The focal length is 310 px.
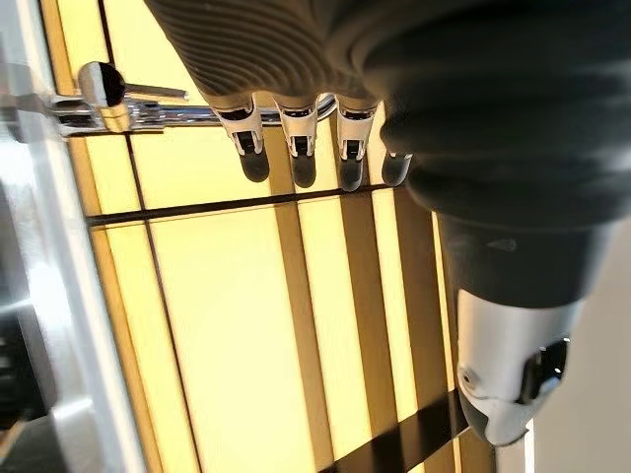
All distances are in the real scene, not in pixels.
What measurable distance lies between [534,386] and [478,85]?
0.181 ft

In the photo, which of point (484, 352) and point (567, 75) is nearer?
point (567, 75)

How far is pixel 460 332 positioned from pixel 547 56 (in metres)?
0.05

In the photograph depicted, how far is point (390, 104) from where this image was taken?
1.90 inches

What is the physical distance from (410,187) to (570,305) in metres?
0.03

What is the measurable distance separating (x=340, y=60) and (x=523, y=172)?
0.108 ft

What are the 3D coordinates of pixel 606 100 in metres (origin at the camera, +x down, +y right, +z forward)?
(-0.018, 0.033, 0.035)

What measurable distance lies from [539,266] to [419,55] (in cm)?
3.5

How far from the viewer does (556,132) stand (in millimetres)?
38

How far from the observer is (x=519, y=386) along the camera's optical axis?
0.06 metres

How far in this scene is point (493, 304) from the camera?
5.4 centimetres

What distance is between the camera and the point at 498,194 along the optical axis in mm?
44

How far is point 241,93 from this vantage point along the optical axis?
0.231 ft

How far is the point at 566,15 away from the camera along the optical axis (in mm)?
31

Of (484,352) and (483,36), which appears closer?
(483,36)

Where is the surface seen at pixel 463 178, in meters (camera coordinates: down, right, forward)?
(-0.011, 0.021, 0.046)

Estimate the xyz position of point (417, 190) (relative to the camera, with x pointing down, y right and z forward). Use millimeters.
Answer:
(-11, 17, 54)

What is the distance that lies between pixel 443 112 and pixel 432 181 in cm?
1.1

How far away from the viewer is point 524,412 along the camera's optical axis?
0.06 metres

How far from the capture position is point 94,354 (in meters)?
0.29
